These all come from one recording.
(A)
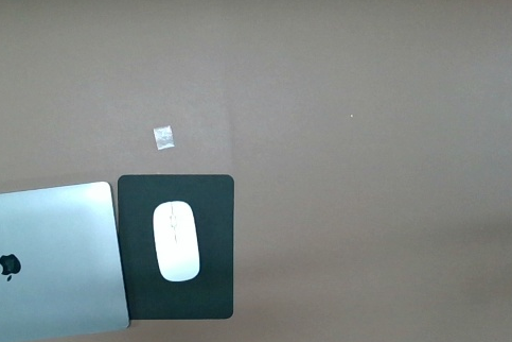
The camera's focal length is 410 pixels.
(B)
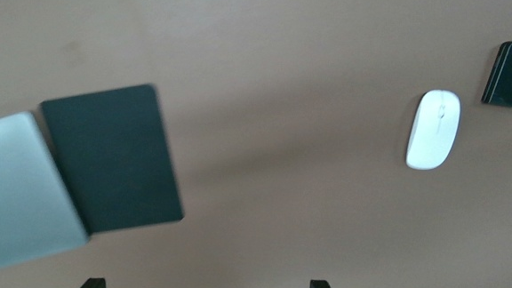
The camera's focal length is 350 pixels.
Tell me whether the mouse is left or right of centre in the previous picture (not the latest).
left

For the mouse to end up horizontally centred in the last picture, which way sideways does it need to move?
left

